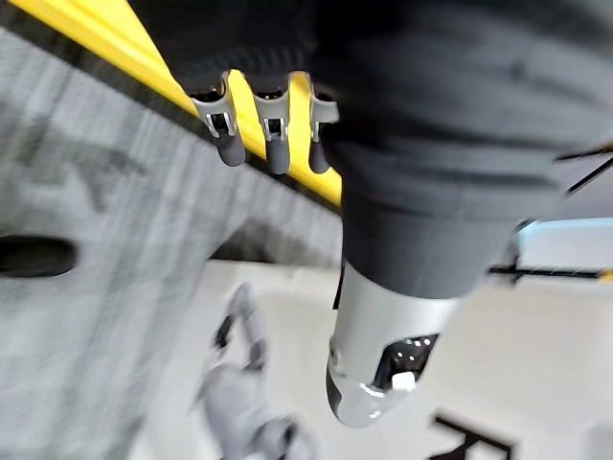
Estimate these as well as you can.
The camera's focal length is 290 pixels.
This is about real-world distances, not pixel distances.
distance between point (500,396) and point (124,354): 23.5 inches
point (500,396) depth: 8.9 inches
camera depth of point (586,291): 8.6 inches
